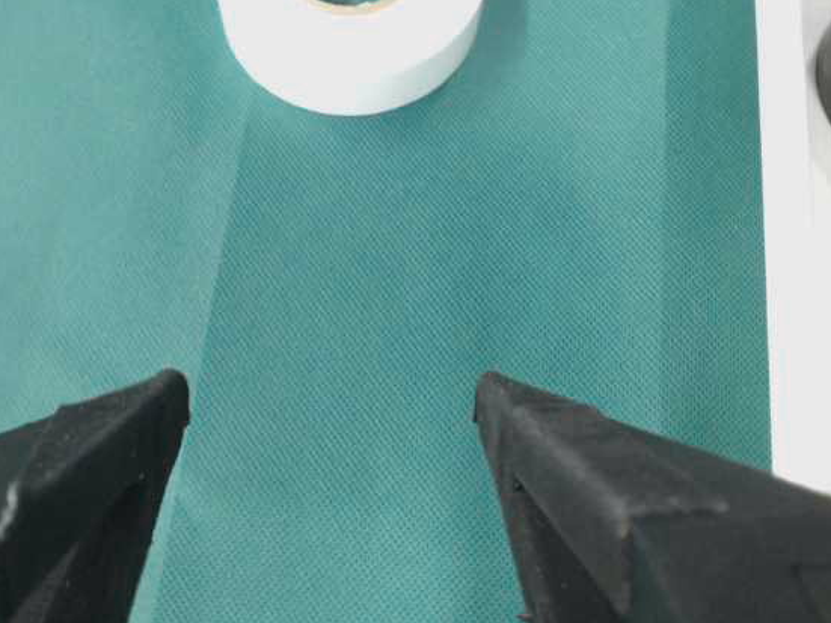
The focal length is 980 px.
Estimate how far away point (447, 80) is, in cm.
28.0
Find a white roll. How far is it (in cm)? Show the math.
Pixel: (371, 58)
Edge pixels: (233, 51), (468, 51)
Size in pixels = 468 - 233 = 235 px
Physical size ≈ 6.6 cm
Distance = focal length · physical size / size in pixels = 980 · 6.6 / 235 = 27.5 cm
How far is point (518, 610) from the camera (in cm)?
23.6
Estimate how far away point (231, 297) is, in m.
0.262
